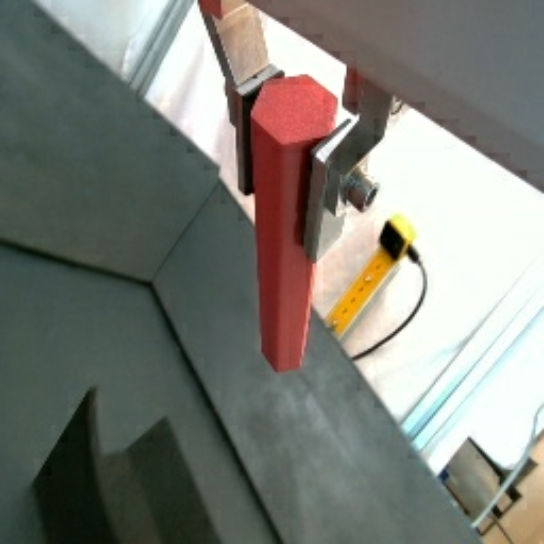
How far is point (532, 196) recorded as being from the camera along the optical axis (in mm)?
508

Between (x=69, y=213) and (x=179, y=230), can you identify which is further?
(x=179, y=230)

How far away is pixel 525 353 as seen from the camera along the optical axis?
46.6 cm

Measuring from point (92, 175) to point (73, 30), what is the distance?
0.629m

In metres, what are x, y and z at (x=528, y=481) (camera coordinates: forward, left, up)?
(3.062, -2.433, -1.440)

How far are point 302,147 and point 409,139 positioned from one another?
0.556 metres

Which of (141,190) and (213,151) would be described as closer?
(141,190)

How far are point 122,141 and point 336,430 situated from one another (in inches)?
16.56

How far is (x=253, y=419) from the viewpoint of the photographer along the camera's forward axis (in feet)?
1.423

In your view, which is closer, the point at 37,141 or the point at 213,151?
the point at 37,141

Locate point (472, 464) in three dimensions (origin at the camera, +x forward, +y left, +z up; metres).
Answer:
(1.950, -1.227, -0.845)

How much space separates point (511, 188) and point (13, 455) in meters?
0.667

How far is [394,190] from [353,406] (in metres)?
0.302

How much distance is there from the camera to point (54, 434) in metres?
0.266

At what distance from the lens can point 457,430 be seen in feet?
1.603

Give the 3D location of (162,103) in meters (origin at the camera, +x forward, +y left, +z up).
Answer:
(0.913, 0.284, 0.355)

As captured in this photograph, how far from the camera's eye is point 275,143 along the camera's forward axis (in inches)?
4.61

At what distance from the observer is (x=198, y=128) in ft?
2.761

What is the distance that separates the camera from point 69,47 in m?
0.401

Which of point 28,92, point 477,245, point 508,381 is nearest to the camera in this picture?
point 28,92

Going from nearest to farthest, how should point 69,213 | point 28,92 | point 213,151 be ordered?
1. point 28,92
2. point 69,213
3. point 213,151

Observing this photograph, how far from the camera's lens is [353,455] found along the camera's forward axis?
0.430m

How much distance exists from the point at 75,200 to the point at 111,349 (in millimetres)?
150
